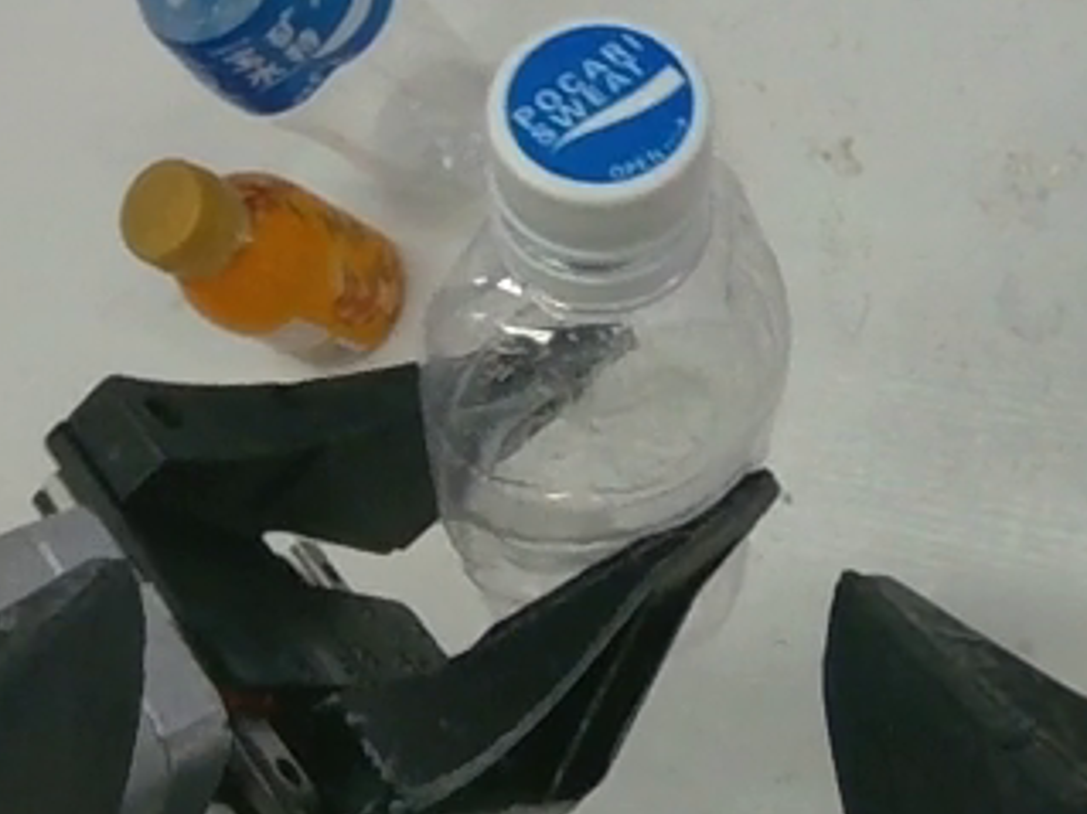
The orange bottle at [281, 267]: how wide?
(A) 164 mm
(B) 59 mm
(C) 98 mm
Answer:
(B) 59 mm
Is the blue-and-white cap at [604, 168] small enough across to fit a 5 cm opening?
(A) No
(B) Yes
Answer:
(B) Yes
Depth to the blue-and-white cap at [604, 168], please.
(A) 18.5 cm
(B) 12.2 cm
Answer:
(A) 18.5 cm
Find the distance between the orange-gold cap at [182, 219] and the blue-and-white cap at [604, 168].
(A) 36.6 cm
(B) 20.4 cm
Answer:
(A) 36.6 cm
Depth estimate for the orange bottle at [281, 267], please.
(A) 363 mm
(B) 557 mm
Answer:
(B) 557 mm
